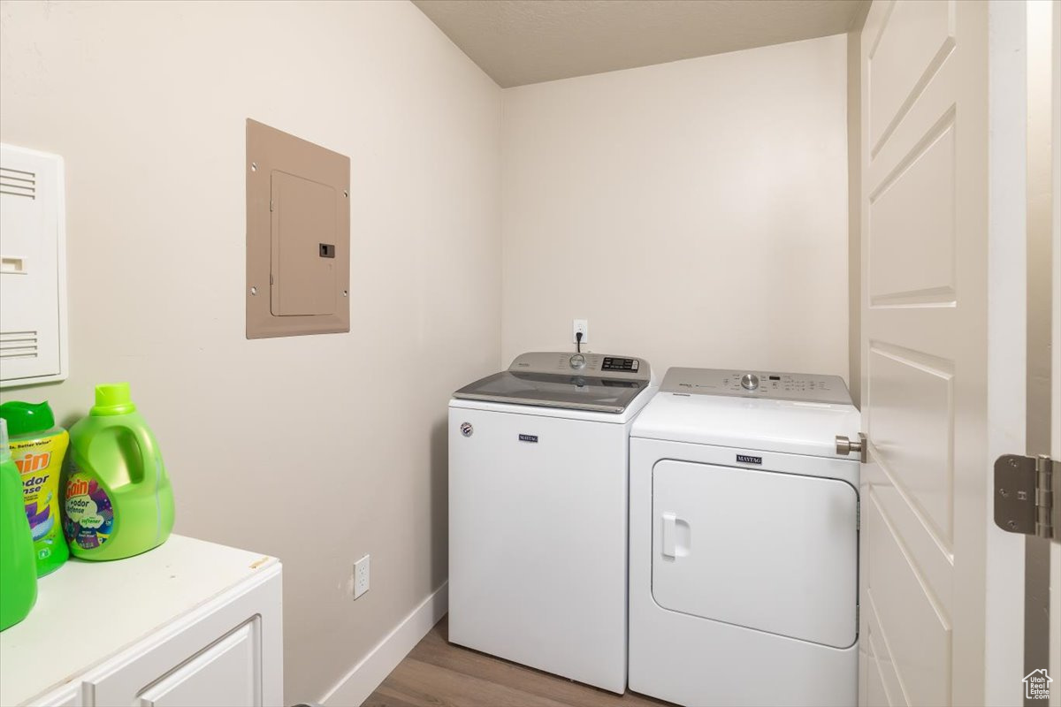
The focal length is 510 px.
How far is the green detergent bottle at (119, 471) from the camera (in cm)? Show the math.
Edge pixels: (119, 382), (119, 560)
Physical size ≈ 28.5 cm
Size in the image = 560 − 382 = 178 px
Depth = focal length × physical size / size in the image = 510 × 28.5 / 178 = 81.7 cm
